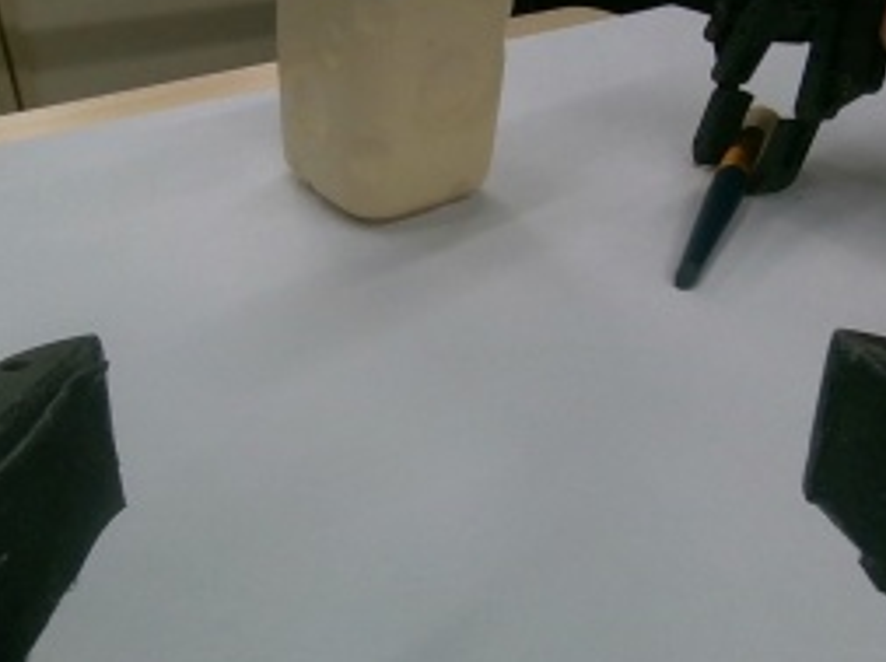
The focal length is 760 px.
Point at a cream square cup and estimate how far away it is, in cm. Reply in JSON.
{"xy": [386, 29], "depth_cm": 28.6}
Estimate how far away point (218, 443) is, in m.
0.231
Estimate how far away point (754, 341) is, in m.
0.283
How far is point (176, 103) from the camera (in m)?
0.502
